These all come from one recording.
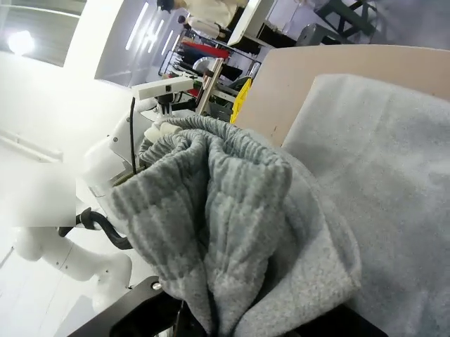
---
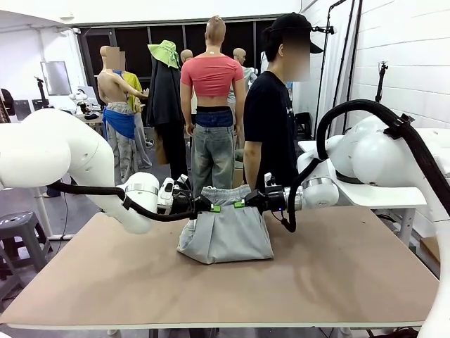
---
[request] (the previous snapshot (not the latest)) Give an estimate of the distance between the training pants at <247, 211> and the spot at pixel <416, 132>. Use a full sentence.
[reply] The distance from the training pants at <247, 211> to the spot at pixel <416, 132> is 0.17m.
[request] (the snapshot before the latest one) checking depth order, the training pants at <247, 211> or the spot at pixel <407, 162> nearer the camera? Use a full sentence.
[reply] Comparing the training pants at <247, 211> and the spot at pixel <407, 162>, the smaller distance from the camera belongs to the training pants at <247, 211>.
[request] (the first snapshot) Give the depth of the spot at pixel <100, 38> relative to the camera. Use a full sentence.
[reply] The camera sees the spot at pixel <100, 38> at a depth of 3.27m.
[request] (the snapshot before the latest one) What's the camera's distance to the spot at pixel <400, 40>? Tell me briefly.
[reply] The spot at pixel <400, 40> sits 1.11m from the camera.
